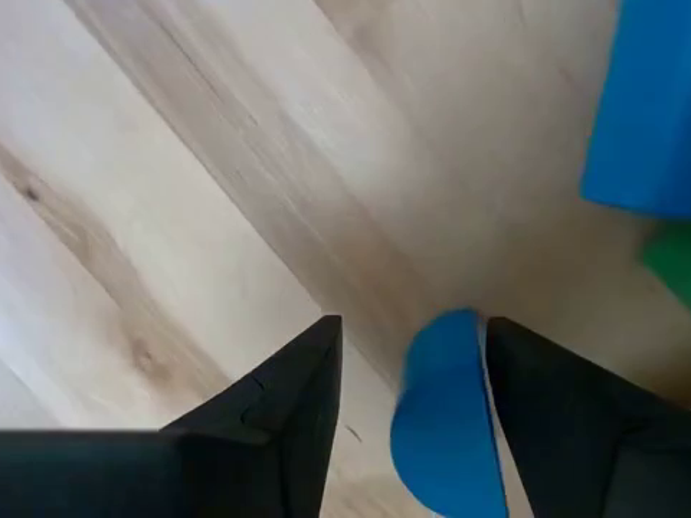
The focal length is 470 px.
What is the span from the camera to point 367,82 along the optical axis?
105 mm

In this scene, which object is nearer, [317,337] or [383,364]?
[317,337]

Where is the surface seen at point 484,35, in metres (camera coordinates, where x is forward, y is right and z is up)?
(0.098, 0.030, 0.048)

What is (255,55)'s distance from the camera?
10.9 centimetres

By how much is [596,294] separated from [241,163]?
0.297 feet

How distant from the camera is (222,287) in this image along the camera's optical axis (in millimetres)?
125

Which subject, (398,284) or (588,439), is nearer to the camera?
(588,439)

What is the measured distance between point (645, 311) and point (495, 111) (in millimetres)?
58

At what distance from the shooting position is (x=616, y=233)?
10.2cm

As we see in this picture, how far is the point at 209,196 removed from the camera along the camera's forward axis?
0.12 meters

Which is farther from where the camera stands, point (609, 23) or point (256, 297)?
point (256, 297)

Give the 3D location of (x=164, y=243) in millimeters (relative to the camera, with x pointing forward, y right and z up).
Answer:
(125, -47, 4)

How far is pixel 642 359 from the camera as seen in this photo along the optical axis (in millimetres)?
107

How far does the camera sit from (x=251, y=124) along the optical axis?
4.45 inches

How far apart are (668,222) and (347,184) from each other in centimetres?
7.3

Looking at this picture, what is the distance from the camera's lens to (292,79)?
109 mm

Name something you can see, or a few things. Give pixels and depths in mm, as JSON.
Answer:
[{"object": "small blue block", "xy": [445, 416], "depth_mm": 94}]

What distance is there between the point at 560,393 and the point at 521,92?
0.210 ft
